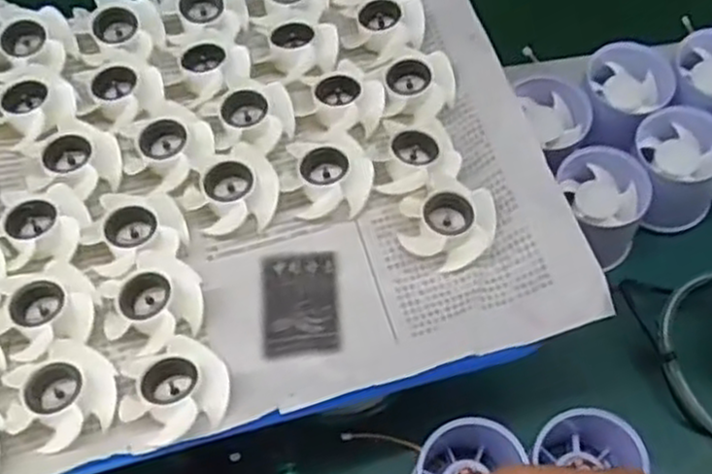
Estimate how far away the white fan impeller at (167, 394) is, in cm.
31.4
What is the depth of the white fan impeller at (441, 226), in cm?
35.4
